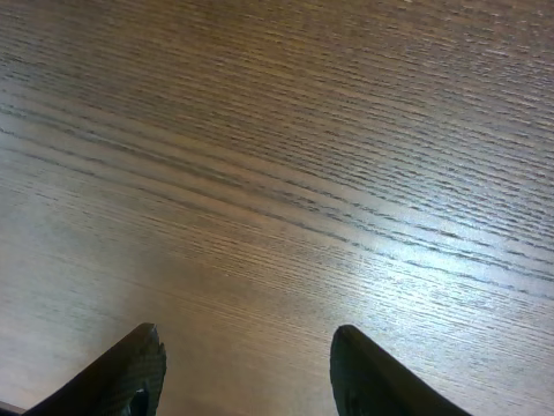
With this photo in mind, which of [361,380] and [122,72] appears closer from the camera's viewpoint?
[361,380]

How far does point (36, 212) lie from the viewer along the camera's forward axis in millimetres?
201

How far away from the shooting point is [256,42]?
5.49 inches

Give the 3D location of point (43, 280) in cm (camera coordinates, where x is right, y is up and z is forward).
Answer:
(-15.3, -4.7, 23.2)

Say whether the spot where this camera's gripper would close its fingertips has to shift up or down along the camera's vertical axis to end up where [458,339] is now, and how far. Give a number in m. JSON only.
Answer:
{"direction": "down", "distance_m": 0.035}

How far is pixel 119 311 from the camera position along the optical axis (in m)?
0.236

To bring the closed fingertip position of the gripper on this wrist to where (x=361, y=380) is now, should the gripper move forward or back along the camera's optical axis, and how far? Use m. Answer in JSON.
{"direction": "back", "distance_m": 0.018}

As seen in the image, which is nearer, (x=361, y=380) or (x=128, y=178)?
(x=361, y=380)

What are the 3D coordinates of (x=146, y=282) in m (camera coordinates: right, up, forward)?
(-0.078, -0.044, 0.218)

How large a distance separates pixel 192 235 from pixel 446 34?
14.0 cm

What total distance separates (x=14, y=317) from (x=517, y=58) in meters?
0.331

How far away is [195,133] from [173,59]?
31 millimetres

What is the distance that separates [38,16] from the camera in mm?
144

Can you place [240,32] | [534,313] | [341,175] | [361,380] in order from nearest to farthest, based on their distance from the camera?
[361,380] < [240,32] < [341,175] < [534,313]

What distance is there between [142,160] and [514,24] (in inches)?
6.01

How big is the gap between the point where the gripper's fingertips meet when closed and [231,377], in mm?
182

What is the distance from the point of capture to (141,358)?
0.079 metres

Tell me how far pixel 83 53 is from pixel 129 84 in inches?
0.89

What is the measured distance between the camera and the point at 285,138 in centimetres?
15.8

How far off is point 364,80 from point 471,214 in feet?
0.245

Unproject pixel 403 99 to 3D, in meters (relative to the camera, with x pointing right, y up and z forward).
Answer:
(0.047, 0.041, 0.144)

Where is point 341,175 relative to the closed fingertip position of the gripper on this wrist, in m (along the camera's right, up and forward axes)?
(0.035, 0.049, 0.069)

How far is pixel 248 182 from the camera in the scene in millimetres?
172

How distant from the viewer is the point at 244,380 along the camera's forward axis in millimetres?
256

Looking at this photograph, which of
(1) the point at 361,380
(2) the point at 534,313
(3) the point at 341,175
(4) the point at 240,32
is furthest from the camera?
(2) the point at 534,313

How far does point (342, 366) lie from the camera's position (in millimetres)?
90

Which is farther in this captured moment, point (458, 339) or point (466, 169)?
point (458, 339)
